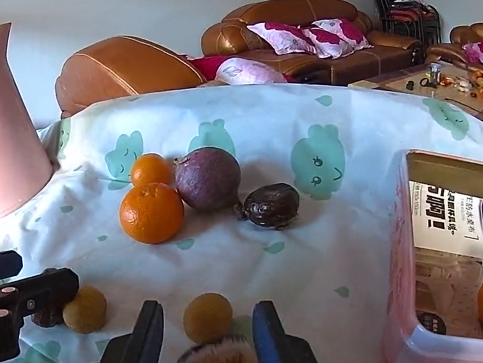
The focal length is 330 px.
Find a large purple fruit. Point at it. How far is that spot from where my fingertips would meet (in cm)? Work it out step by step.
Where the fingertips would meet: at (207, 316), depth ≈ 12.9 cm
Large purple fruit: at (208, 173), depth ≈ 22.1 cm
Ahead = object depth - fingertip depth = 22.1 - 12.9 = 9.2 cm
Right of the fingertips ≈ 0.2 cm
Down from the fingertips ≈ -7.3 cm
Straight-line distance = √(ahead² + right² + down²) = √(9.2² + 0.2² + (-7.3)²) = 11.7 cm
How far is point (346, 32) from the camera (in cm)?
230.1
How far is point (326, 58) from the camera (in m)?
2.00
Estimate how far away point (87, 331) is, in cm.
17.4
